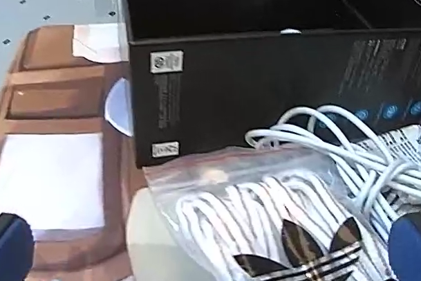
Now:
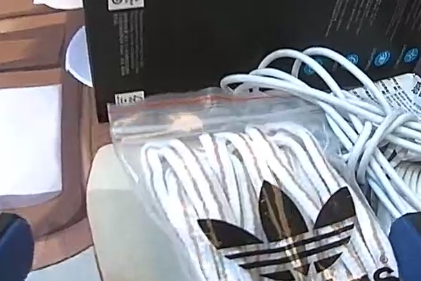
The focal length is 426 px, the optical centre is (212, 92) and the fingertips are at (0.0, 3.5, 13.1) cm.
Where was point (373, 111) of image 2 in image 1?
[377, 161]
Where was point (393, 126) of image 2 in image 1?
[394, 174]
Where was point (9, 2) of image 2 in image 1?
[50, 53]
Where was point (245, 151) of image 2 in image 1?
[264, 197]
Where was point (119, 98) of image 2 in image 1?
[156, 148]
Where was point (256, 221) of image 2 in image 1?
[280, 252]
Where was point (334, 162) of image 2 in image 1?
[341, 200]
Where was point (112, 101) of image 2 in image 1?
[150, 152]
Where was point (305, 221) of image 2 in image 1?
[320, 248]
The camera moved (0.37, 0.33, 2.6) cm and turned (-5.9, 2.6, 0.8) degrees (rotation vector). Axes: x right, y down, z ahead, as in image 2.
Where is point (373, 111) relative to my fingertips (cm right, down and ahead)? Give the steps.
In image 1: (377, 161)
Lens distortion: too large to triangulate
Depth ≈ 14.4 cm
Right of the camera ≈ 5.7 cm
Down from the camera ≈ 0.7 cm
Offset = (right, down, depth) - fingertips = (5.7, 0.7, 14.4) - (0.0, 3.5, 13.1) = (5.7, -2.8, 1.3) cm
Would closing now pinch that exact spot? no
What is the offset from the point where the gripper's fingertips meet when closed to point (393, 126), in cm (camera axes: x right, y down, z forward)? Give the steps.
In image 1: (394, 174)
Lens distortion: too large to triangulate
Depth ≈ 13.9 cm
Right of the camera ≈ 6.3 cm
Down from the camera ≈ 1.2 cm
Offset = (right, down, depth) - fingertips = (6.3, 1.2, 13.9) - (0.0, 3.5, 13.1) = (6.3, -2.3, 0.8) cm
Would closing now pinch that exact spot? no
